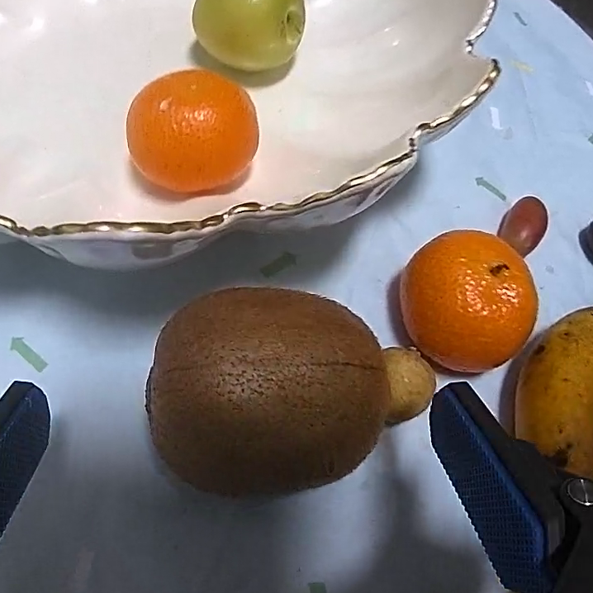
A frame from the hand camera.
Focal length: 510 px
(1) If objects in the photo were listed from top to bottom, which of the tangerine near (192,123) or the green fruit near (247,15) would come earlier?
a: the green fruit b: the tangerine
Solution: a
(2) If a depth cutoff kept only the closer of the green fruit near (247,15) and the kiwi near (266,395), would the green fruit near (247,15) be kept?
a: yes b: no
Solution: b
(3) Were the photo printed and hung upside down on a wall, which of the green fruit near (247,15) or the kiwi would be seen nearer the floor?
a: the green fruit b: the kiwi
Solution: a
(4) If this photo were placed immediately to the left of another photo, would the tangerine near (192,123) be closer to the join than to this photo's outer edge?
a: no b: yes
Solution: a
